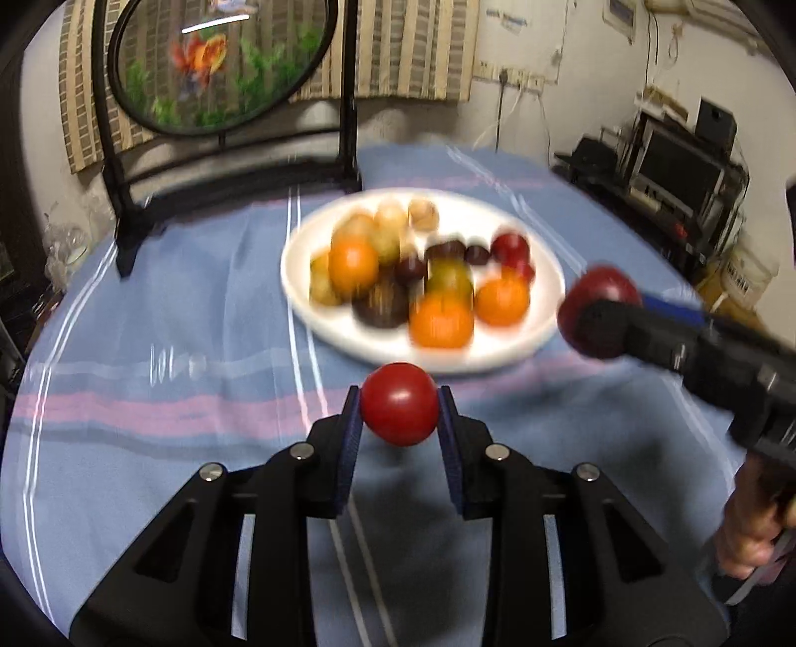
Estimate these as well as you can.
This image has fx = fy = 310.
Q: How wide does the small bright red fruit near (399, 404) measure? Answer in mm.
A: 29 millimetres.
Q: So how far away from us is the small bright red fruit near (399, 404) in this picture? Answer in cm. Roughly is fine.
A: 10 centimetres.
